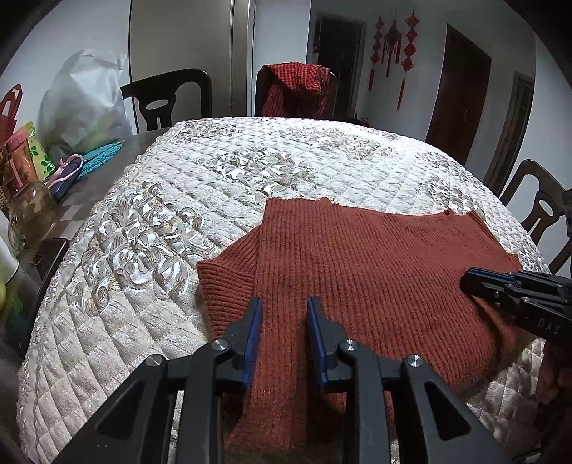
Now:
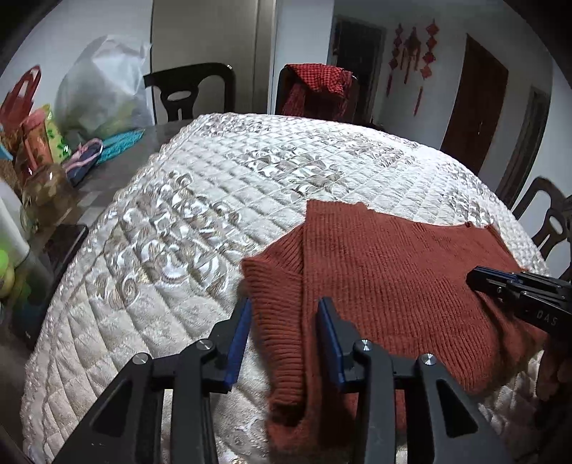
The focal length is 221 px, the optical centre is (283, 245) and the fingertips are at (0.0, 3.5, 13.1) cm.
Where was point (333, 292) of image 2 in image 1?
[284, 292]
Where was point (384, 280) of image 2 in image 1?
[342, 276]
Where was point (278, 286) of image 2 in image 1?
[229, 287]
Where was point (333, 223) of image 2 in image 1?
[290, 220]
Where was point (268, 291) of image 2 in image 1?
[220, 293]
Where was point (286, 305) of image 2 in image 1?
[236, 306]
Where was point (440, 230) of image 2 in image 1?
[415, 220]
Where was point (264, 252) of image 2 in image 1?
[222, 254]
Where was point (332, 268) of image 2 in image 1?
[285, 266]
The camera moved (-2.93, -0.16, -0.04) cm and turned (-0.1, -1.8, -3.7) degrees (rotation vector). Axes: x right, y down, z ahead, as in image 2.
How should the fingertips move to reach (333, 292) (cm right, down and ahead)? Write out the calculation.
Same point in image 1: (284, 292)
Lens distortion: small
Corrected for the turn = (284, 292) rotated by (0.1, 1.8, 3.7) degrees = (288, 292)
Parallax in x = 288 - 333 = -45 px
Pixels from centre = 288 - 283 = 5 px
Depth = (focal length · move right - pixels from centre · move ahead) / parallax = (221 · (-2.93) - 5 · (-0.04)) / (-45) = (-647.53 - (-0.2)) / (-45) = -647.33 / (-45) = 14.4 cm
Right of the camera ≈ 3.4 cm
Down from the camera ≈ 3.2 cm
From the fingertips = (right, down, depth) - fingertips = (3.4, 3.2, 14.4) - (0.0, 3.5, 13.1) = (3.4, -0.3, 1.3) cm
Between the fingers? maybe
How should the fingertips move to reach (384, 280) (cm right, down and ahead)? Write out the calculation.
Same point in image 1: (342, 276)
Lens distortion: too large to triangulate
Depth by eye ≈ 14.9 cm
Right of the camera ≈ 7.4 cm
Down from the camera ≈ 2.6 cm
From the fingertips = (right, down, depth) - fingertips = (7.4, 2.6, 14.9) - (0.0, 3.5, 13.1) = (7.4, -0.9, 1.8) cm
Between the fingers? no
